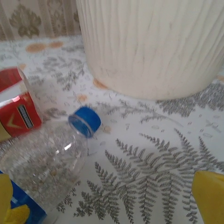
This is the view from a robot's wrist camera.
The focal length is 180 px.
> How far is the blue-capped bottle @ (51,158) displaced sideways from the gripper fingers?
left 5 centimetres
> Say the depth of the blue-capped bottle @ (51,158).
18 centimetres
